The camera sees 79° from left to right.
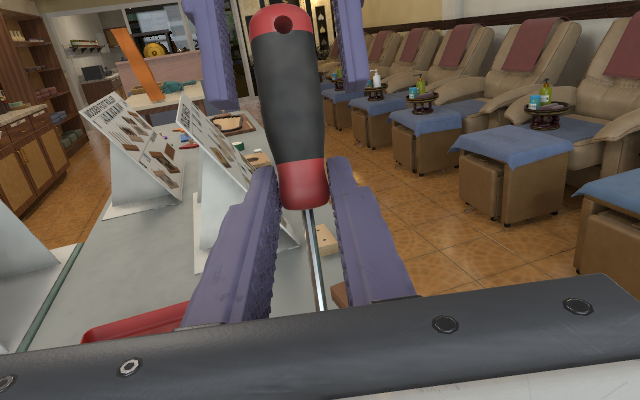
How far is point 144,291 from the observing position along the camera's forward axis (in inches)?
25.68

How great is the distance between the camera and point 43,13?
6344mm

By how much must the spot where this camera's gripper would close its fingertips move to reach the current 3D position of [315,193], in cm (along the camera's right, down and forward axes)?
(0.7, 0.6, -1.8)

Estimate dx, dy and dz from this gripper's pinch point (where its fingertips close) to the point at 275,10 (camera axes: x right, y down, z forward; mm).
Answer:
(-12, -80, -24)

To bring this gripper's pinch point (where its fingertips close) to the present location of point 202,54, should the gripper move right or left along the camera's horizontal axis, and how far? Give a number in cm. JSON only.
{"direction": "left", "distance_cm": 4.9}

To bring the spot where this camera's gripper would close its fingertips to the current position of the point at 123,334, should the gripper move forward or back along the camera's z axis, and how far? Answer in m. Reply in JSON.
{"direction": "forward", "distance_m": 0.340}

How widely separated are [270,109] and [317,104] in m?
0.023

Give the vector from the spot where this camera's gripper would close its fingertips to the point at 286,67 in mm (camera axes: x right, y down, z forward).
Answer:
(-7, -54, -24)

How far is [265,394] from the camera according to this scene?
0.062 m

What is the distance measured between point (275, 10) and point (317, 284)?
0.444ft

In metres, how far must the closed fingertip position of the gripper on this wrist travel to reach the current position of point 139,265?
0.637

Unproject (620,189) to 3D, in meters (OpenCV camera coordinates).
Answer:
(1.158, -0.040, 1.496)

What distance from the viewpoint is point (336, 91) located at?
4.611 m

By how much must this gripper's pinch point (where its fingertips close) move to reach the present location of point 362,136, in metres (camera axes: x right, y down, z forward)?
(0.429, -0.619, 3.636)

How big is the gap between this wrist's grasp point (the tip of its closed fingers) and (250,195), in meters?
0.045

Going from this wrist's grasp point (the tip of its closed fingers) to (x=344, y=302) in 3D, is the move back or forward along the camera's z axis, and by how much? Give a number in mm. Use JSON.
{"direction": "forward", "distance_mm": 129}

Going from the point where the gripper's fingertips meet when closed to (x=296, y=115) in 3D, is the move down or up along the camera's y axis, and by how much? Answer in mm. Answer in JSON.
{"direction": "up", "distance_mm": 31}

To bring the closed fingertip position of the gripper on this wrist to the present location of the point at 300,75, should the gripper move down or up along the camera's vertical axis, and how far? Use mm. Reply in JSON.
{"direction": "up", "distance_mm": 50}

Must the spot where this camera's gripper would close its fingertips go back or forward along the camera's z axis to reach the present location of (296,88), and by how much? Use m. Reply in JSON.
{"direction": "back", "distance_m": 0.023}
